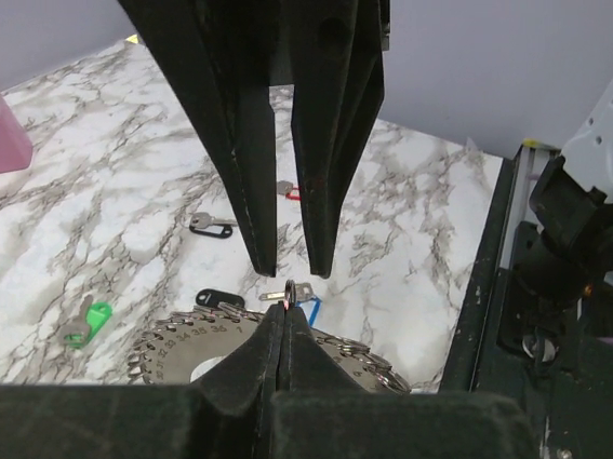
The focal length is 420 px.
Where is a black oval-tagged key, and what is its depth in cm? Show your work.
Location: (209, 297)
Opposite edges: (197, 295), (245, 306)
Size in the image = √((245 - 197)² + (306 - 295)²) = 49 px
Real size ≈ 4.8 cm
Depth = focal length × real size / size in the image = 420 × 4.8 / 49 = 41.1 cm
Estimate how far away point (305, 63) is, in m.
0.109
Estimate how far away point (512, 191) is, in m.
0.577
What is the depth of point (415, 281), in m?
0.447
